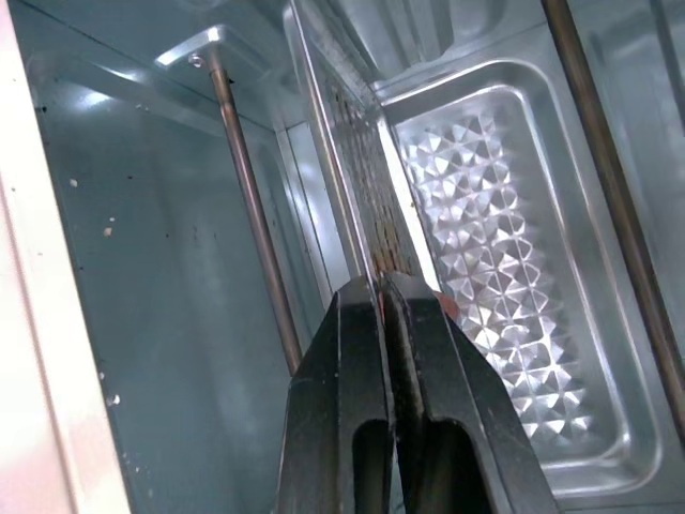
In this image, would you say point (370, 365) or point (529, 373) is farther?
point (529, 373)

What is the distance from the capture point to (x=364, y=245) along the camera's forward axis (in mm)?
97

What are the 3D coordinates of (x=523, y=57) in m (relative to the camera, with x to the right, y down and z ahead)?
(0.117, -0.125, 0.262)

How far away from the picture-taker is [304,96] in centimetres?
10.7

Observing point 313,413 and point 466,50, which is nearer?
point 313,413

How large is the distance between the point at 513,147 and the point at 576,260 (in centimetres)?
8.3

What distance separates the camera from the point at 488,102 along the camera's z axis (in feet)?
0.922

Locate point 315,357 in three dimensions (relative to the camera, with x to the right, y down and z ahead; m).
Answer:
(-0.004, 0.016, 0.068)

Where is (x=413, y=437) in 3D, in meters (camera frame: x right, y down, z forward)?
(0.011, 0.027, 0.063)

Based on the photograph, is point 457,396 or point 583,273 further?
point 583,273

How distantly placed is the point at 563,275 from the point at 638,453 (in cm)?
11.6

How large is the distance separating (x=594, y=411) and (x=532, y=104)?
0.199m

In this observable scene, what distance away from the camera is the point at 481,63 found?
0.270 meters

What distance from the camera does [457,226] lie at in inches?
11.10

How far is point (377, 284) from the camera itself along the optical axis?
0.296 feet

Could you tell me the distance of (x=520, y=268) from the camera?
0.272 metres

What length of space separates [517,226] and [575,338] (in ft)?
0.258

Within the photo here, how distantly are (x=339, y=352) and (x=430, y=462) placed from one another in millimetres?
21

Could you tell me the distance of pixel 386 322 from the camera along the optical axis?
81 millimetres

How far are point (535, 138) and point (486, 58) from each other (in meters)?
0.061

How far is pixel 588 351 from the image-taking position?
26.0cm
